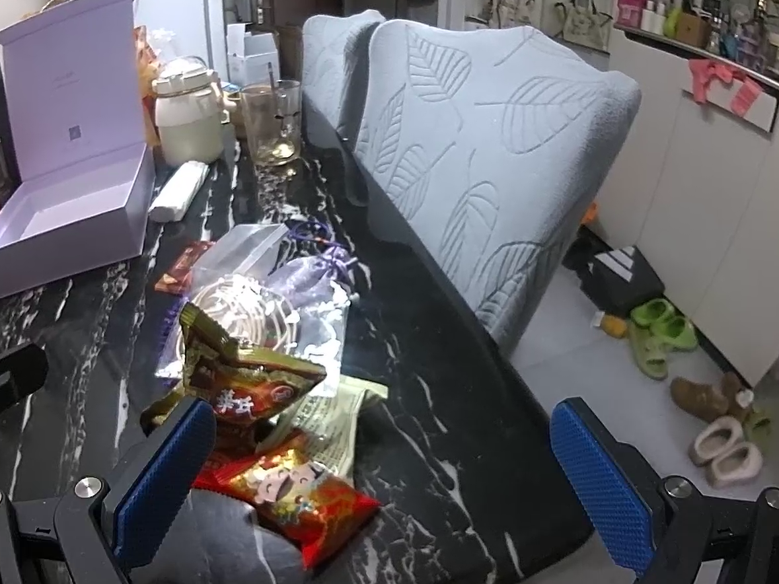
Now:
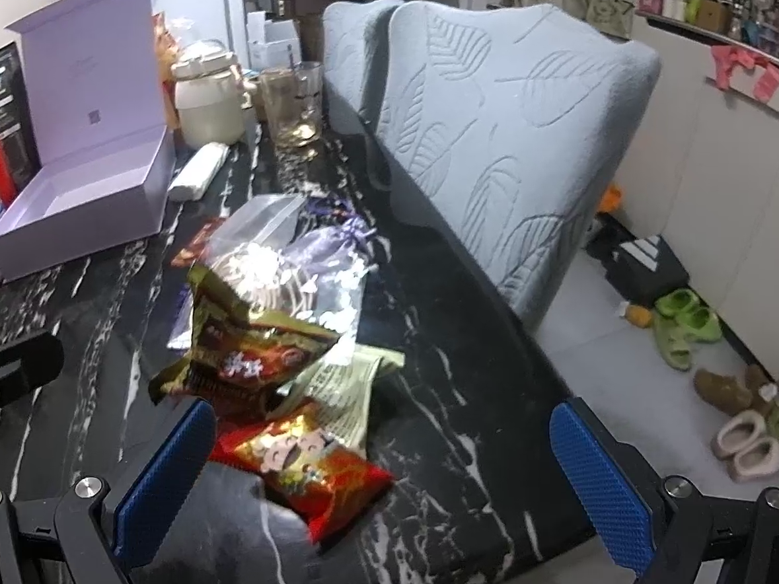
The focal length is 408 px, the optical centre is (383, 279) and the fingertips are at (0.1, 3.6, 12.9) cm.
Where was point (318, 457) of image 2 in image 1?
[310, 488]
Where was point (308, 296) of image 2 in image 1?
[293, 327]
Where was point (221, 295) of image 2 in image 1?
[211, 335]
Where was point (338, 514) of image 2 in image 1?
[330, 542]
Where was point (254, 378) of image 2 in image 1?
[245, 414]
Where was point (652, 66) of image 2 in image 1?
[632, 98]
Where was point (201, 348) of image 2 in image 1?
[194, 388]
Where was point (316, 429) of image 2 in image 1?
[306, 462]
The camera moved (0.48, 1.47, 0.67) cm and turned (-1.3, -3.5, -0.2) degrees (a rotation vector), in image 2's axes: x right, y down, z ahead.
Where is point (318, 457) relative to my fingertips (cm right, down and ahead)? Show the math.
In image 1: (310, 488)
Lens distortion: too large to triangulate
Depth ≈ 16.6 cm
Right of the camera ≈ -2.8 cm
Down from the camera ≈ 7.8 cm
Offset = (right, down, depth) − fingertips = (-2.8, 7.8, 16.6) − (0.1, 3.6, 12.9) = (-2.9, 4.2, 3.7) cm
Between the fingers? no
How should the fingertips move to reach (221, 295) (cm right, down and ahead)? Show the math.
In image 1: (211, 335)
Lens distortion: too large to triangulate
Depth ≈ 17.7 cm
Right of the camera ≈ -7.4 cm
Down from the camera ≈ 0.8 cm
Offset = (right, down, depth) − fingertips = (-7.4, 0.8, 17.7) − (0.1, 3.6, 12.9) = (-7.5, -2.8, 4.8) cm
Between the fingers? no
